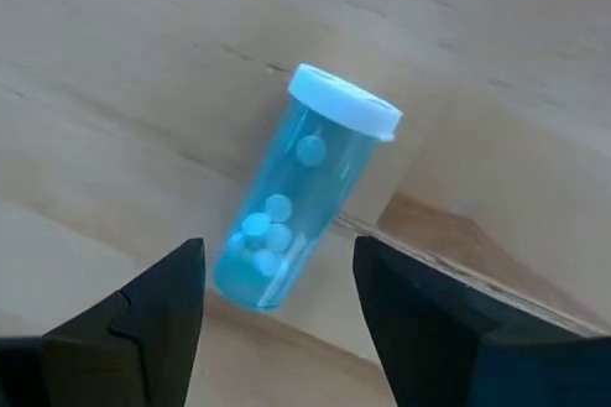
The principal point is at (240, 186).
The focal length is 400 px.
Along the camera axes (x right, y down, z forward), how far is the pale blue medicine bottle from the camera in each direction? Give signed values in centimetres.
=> (1.4, 0.3, 10.3)
